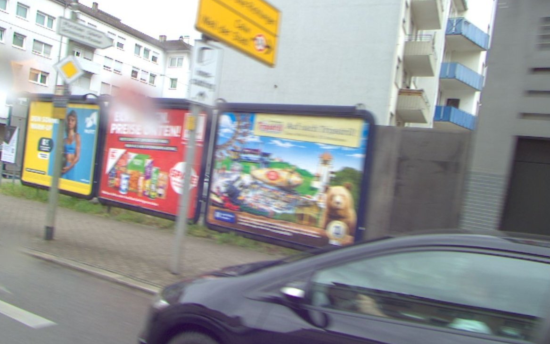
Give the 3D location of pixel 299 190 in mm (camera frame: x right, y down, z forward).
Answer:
(489, 367, 9666)

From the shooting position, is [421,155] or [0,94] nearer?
[421,155]

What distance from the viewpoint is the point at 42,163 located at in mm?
14182

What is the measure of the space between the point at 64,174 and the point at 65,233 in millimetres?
4771

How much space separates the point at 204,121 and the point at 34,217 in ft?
15.5

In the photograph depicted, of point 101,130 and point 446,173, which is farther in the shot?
point 101,130

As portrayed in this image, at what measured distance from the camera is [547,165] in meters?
7.91

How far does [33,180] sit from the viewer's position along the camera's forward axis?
47.3 feet

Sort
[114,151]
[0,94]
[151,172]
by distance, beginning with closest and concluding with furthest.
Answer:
[151,172] < [114,151] < [0,94]

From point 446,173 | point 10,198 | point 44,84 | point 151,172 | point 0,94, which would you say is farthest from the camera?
point 44,84

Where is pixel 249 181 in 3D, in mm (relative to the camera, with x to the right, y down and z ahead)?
(-595, 201, 10309)

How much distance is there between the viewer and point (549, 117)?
772cm

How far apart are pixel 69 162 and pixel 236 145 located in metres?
6.06

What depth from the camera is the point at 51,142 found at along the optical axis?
14.0 meters

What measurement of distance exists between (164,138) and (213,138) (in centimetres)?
161

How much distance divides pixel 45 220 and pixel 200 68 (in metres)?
6.39

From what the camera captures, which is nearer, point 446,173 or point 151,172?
point 446,173

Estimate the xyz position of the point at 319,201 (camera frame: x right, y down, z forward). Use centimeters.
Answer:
(86, 58, 940)

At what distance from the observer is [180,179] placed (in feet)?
37.1

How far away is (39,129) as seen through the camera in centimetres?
1436

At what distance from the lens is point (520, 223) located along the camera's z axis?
8018mm

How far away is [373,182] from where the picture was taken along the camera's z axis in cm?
900

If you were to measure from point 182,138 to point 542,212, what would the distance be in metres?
7.59
